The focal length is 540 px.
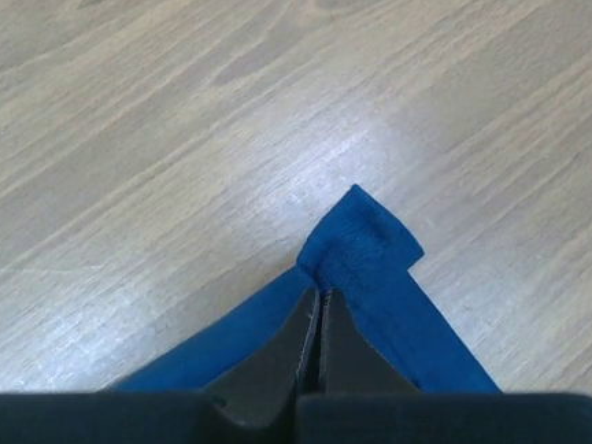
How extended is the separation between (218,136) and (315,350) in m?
0.148

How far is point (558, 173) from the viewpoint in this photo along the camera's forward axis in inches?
9.51

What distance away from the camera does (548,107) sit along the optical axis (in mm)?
243

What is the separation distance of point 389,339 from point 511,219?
0.078m

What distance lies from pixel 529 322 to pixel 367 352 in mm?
168

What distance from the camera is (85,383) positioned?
0.732 ft

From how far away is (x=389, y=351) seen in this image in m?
0.229

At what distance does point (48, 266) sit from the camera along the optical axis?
226mm

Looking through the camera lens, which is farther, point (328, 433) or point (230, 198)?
point (230, 198)

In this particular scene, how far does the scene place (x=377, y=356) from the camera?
0.095 metres

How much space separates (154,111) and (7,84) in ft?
0.194

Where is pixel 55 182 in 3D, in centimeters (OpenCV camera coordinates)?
(-9.8, -1.6, 22.9)

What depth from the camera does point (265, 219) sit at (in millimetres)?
232

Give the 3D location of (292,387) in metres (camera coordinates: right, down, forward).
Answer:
(0.000, 0.025, 0.083)

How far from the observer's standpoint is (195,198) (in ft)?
0.758

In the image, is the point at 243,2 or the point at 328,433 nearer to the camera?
the point at 328,433

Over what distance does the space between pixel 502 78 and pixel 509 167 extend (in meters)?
0.042

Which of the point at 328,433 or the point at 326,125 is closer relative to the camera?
the point at 328,433

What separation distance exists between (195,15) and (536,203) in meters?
0.174

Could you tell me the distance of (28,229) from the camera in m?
0.227

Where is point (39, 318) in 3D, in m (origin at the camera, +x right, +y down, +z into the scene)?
(-0.103, 0.039, 0.224)
